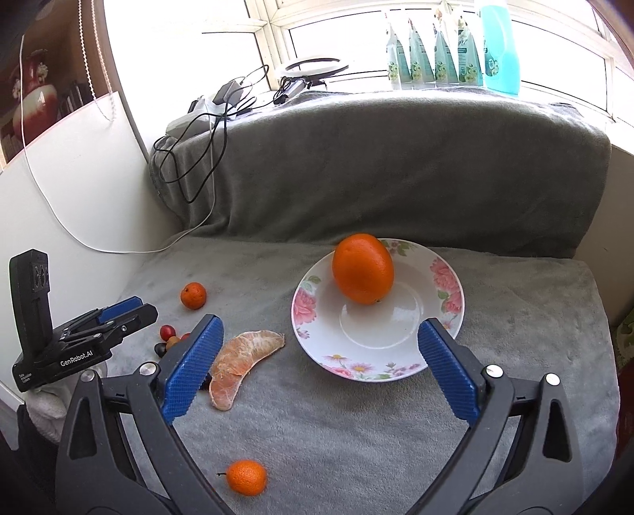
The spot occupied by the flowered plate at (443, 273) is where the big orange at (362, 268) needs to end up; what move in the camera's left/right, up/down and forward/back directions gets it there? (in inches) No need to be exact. right by 4 inches, down by 0 inches, forward by 0 inches
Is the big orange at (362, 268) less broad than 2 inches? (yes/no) no
